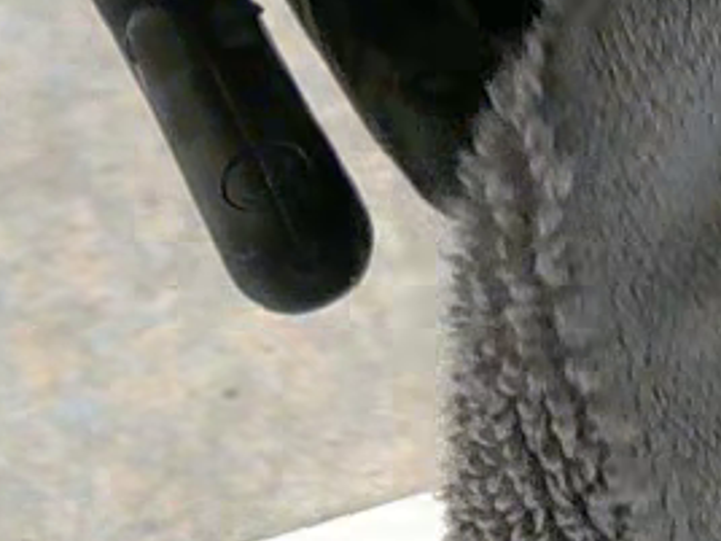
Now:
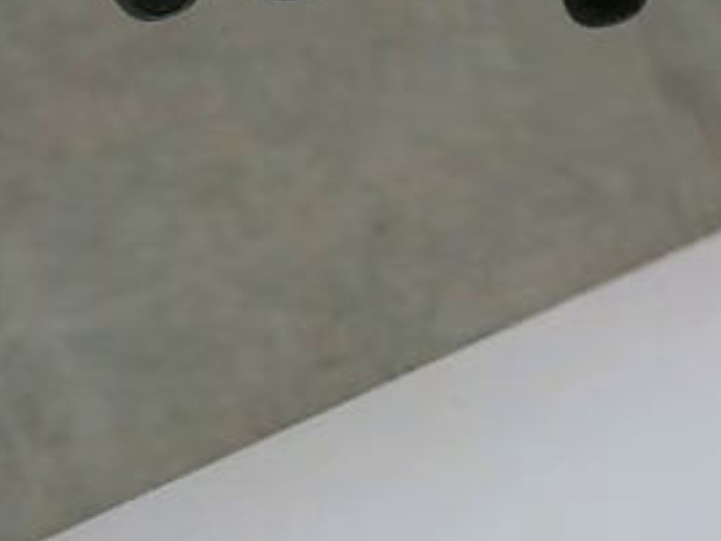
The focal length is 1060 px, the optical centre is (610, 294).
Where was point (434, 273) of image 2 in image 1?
[281, 446]
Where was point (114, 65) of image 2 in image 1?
out of view
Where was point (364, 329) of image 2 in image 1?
[195, 496]
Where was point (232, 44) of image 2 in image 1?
[111, 185]
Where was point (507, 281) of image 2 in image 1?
[357, 465]
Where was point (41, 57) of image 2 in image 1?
out of view
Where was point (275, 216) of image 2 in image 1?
[121, 365]
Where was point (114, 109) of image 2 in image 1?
out of view
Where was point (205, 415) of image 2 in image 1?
out of view
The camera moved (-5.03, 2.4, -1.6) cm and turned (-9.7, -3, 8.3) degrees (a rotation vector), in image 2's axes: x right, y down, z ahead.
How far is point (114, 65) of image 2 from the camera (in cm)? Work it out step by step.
In image 1: out of view, so can't triangulate
Depth by eye ≈ 64.0 cm
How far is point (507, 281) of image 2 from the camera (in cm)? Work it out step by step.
In image 1: (357, 465)
Lens distortion: small
Corrected for the turn = (357, 465) rotated by (9.7, 3, -8.3) degrees = (432, 314)
Shift in x = 432 - 507 = -75 px
Pixels from centre = 432 - 610 = -178 px
Depth = (focal length × move right - pixels from centre × move ahead) / shift = (1060 × (-5.03) - (-178) × (-1.6)) / (-75) = (-5331.8 - 284.8) / (-75) = -5616.6 / (-75) = 74.9 cm
